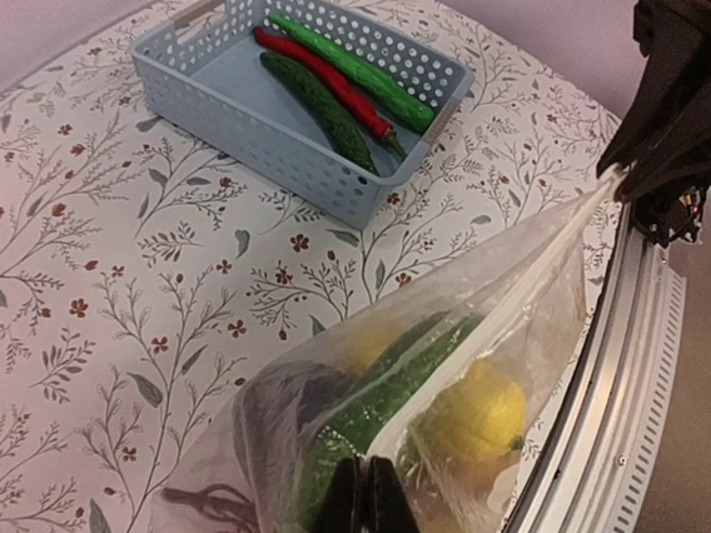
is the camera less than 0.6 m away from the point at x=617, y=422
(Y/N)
Y
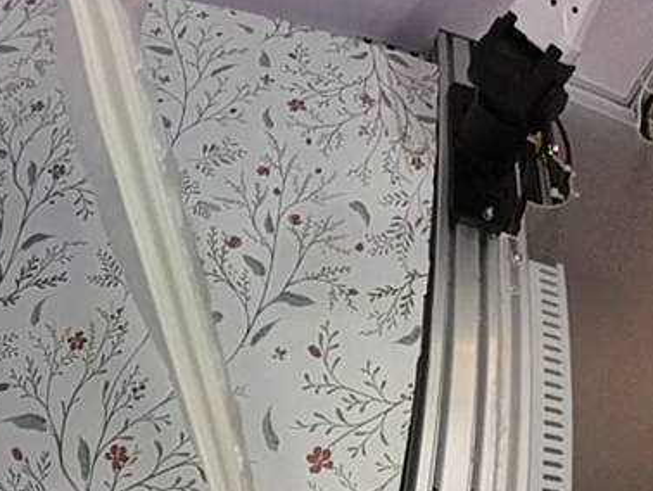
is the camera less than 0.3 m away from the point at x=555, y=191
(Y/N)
N
